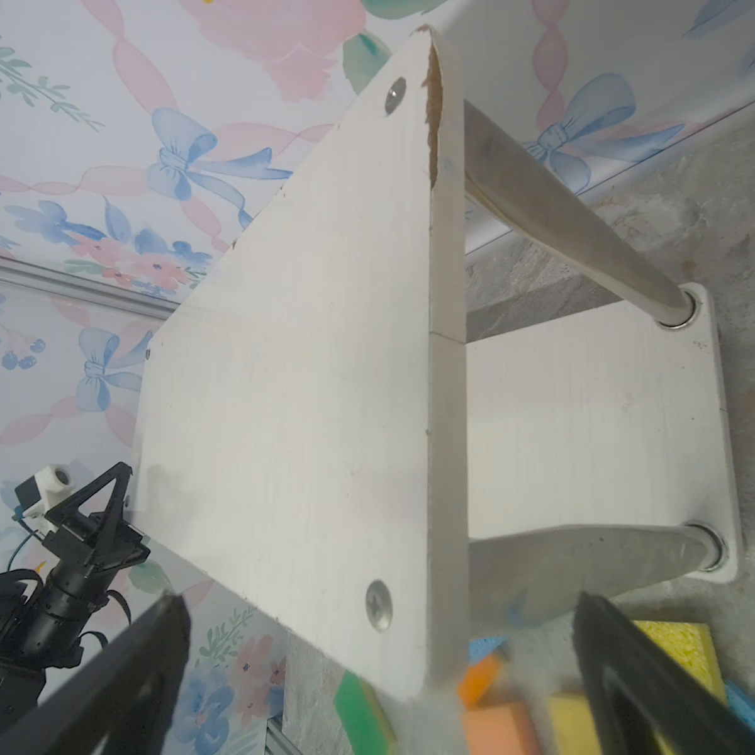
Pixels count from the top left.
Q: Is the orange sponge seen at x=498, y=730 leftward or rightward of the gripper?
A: right
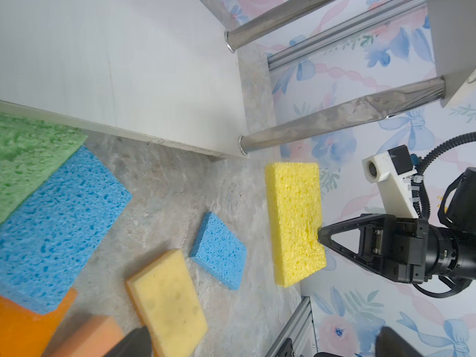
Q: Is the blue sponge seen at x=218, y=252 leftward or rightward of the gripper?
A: left
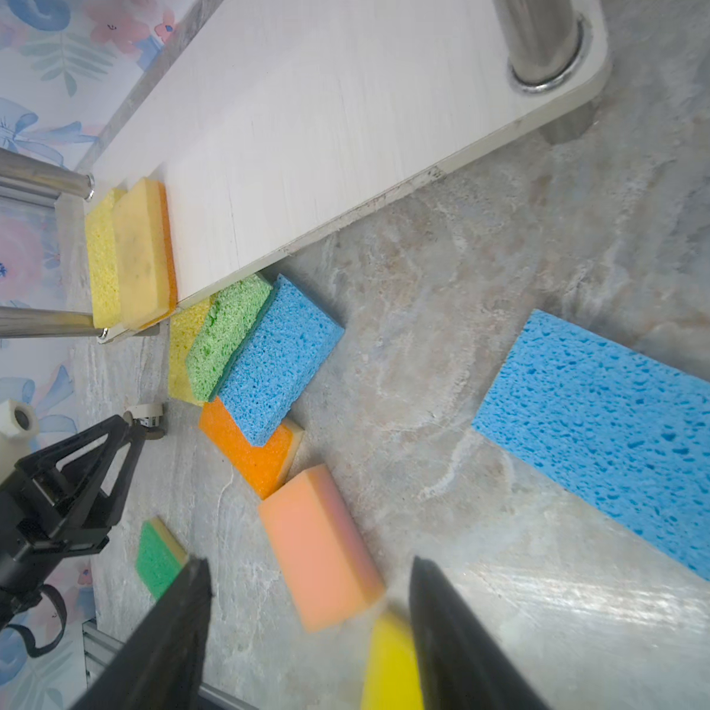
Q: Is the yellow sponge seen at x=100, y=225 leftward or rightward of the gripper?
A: left
